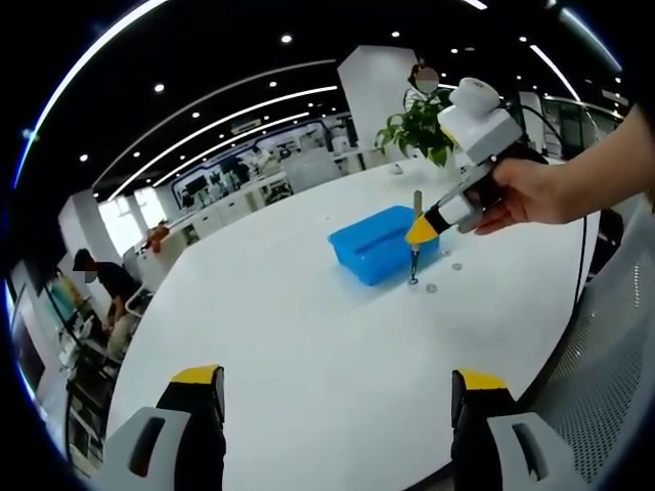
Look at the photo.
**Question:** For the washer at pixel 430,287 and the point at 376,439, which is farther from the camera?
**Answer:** washer at pixel 430,287

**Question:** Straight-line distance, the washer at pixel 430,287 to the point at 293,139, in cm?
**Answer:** 536.1

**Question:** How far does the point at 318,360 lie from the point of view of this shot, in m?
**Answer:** 0.235

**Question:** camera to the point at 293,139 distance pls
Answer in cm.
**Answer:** 450.8

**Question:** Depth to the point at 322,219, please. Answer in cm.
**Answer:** 62.1

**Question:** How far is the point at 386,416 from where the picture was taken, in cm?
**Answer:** 15.8

